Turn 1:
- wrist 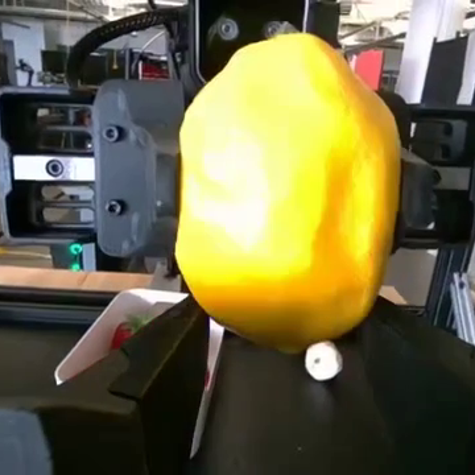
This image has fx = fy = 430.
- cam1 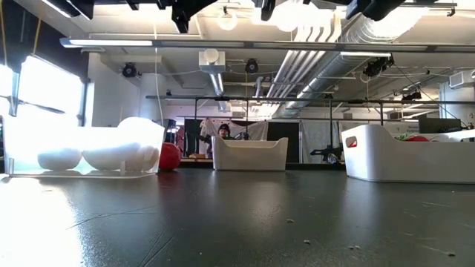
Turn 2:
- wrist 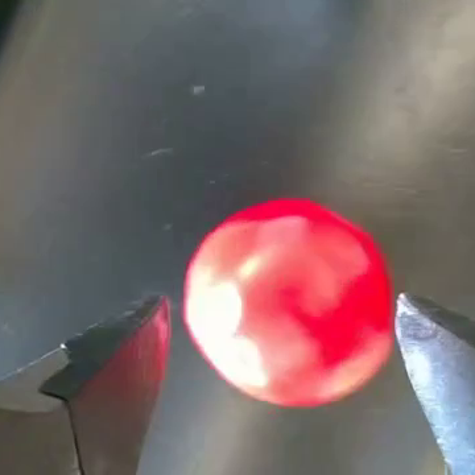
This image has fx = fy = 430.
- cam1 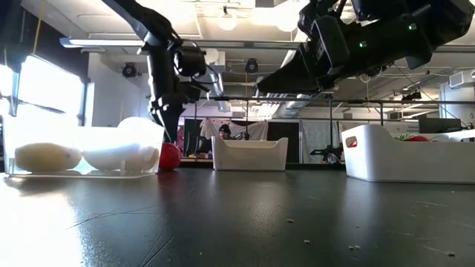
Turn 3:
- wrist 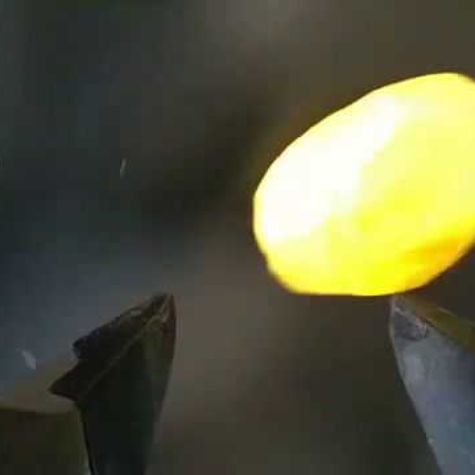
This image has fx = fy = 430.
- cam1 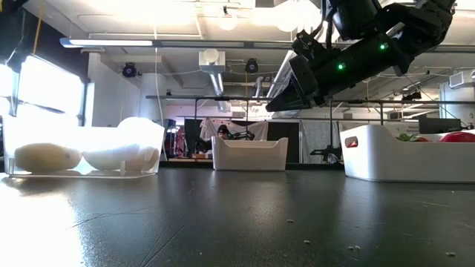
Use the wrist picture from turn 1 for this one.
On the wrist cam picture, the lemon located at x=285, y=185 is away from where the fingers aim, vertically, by 38 mm up.
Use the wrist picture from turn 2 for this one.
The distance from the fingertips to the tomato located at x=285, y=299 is 6 mm.
